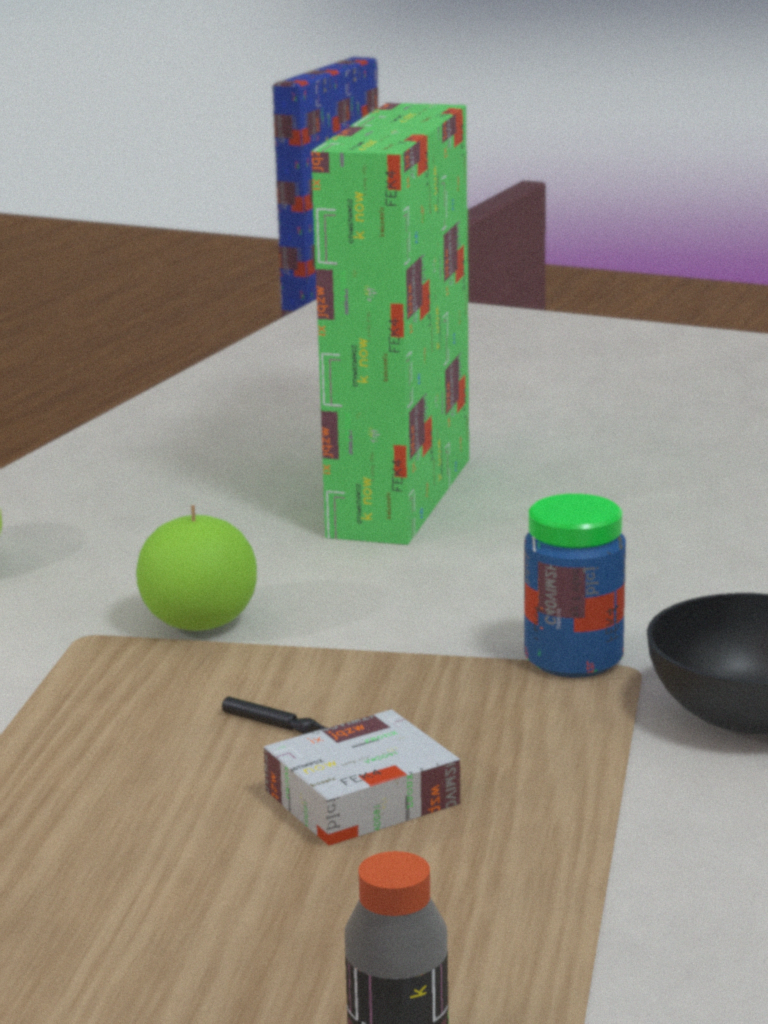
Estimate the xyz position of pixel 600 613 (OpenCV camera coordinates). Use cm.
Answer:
(12.9, 6.0, 123.7)

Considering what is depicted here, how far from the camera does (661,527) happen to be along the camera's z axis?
1.484m

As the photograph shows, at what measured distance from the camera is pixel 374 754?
43.66 inches

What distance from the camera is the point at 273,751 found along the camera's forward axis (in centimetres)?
111.5

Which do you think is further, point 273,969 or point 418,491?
point 418,491

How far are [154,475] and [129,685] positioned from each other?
1.232ft

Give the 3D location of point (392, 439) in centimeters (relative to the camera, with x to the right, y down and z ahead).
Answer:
(0.6, -5.0, 143.7)

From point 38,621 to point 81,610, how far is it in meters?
0.031

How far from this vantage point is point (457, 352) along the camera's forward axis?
5.113 ft

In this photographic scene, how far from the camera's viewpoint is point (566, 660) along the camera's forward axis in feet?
4.086

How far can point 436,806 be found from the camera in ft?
3.625

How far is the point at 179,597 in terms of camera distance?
51.02 inches

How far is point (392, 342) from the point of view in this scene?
1.412 metres

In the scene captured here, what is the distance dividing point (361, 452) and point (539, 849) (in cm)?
44.6

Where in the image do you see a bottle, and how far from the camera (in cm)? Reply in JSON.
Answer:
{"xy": [396, 945], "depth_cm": 85.9}

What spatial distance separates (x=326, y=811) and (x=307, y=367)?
847mm

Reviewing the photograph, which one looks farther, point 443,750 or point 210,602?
point 210,602

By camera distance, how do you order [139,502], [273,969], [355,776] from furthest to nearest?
[139,502], [355,776], [273,969]
